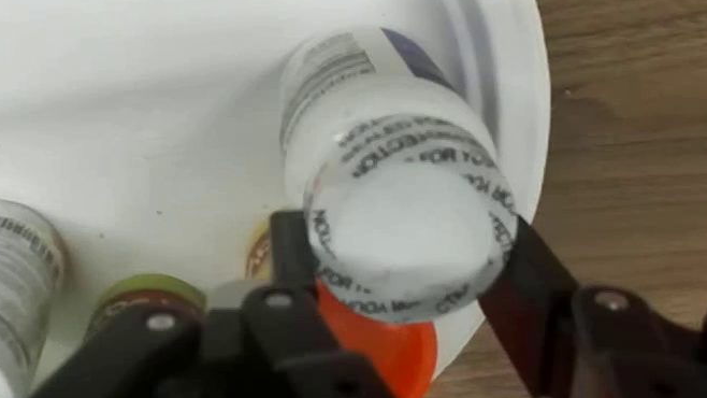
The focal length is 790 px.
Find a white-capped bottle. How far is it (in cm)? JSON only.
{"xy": [398, 186], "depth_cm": 14.3}
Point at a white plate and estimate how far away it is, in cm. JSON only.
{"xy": [20, 6], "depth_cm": 21.0}
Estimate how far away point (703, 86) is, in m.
0.233
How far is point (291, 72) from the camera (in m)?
0.207
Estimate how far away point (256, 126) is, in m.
0.226
